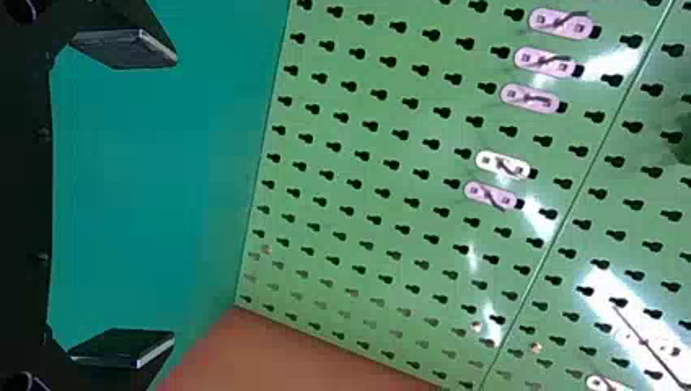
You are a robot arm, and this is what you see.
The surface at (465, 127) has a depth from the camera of 21.0 in.
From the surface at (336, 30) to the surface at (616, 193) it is 18.9 in.
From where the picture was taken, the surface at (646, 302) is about 21.2 in away.
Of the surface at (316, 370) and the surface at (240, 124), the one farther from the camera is the surface at (316, 370).
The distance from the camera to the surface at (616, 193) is 19.9 in.
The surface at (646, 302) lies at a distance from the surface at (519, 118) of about 13.8 in.
